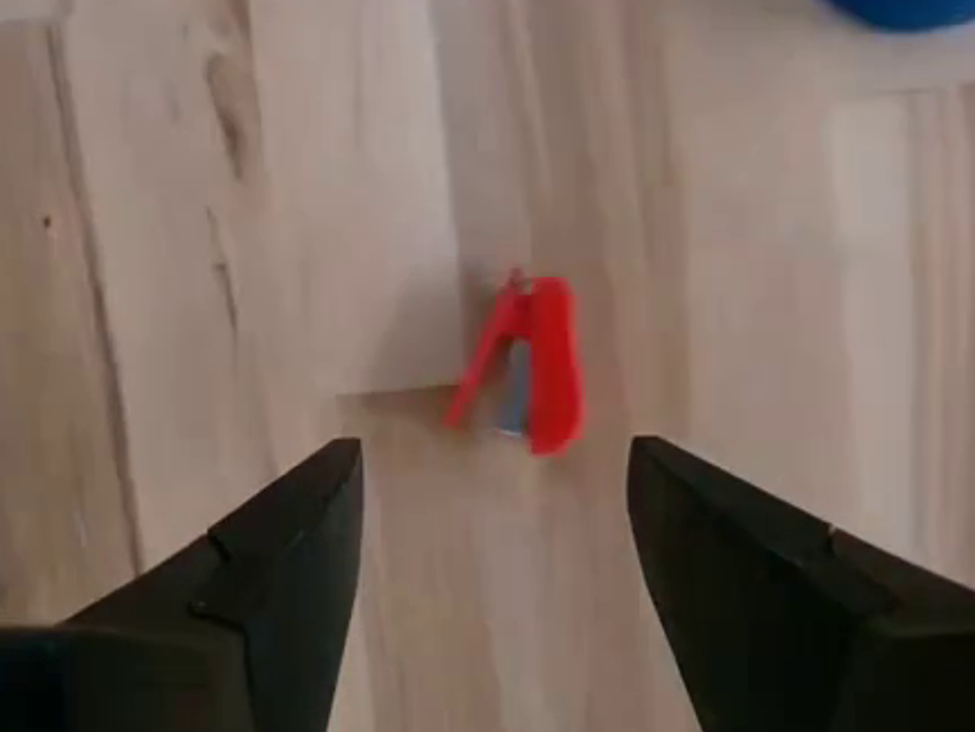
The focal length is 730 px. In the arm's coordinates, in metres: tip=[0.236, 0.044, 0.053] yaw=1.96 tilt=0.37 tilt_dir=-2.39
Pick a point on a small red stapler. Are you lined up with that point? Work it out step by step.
Small red stapler: pixel (525, 393)
Spot straight below the gripper: (516, 416)
Gap right in the image ≈ 0.001 m
Gap up in the image ≈ 0.006 m
Image right, in the arm's axes = (cos(yaw), sin(yaw)) = (cos(1.96), sin(1.96)) = (-0.379, 0.925)
Image up, in the arm's axes = (-sin(yaw), cos(yaw)) = (-0.925, -0.379)
Move = gap right × image right + gap up × image up = 0.001 × (-0.379, 0.925) + 0.006 × (-0.925, -0.379) = (-0.006, -0.001) m
Target = tip + move = (0.236, 0.044) + (-0.006, -0.001) = (0.230, 0.043) m
Distance to move = √((-0.006)² + (-0.001)²) = 0.006 m
Lined up (within 0.02 m)? 0.006 < 0.02, so yes
